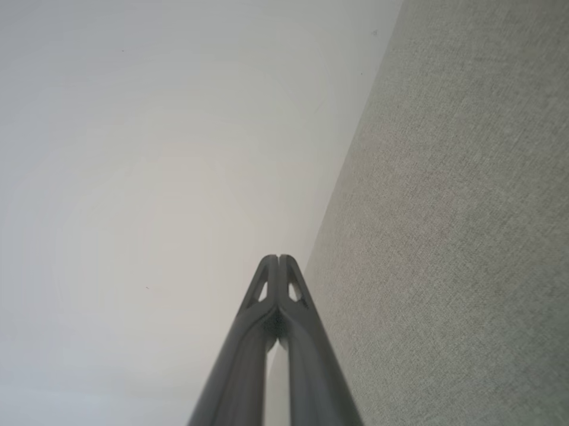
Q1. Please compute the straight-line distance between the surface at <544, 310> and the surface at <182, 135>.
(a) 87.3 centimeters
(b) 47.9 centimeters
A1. (b) 47.9 centimeters

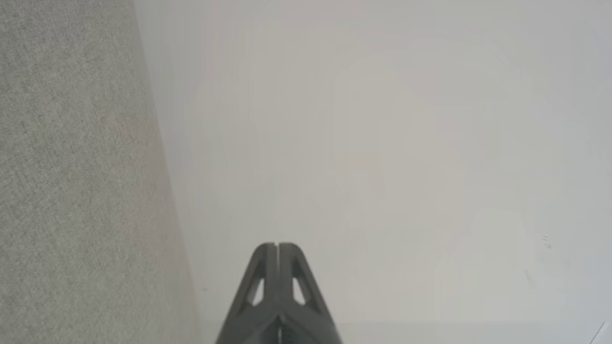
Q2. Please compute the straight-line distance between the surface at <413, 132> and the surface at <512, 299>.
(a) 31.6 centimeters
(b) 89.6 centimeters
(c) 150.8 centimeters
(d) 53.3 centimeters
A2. (a) 31.6 centimeters

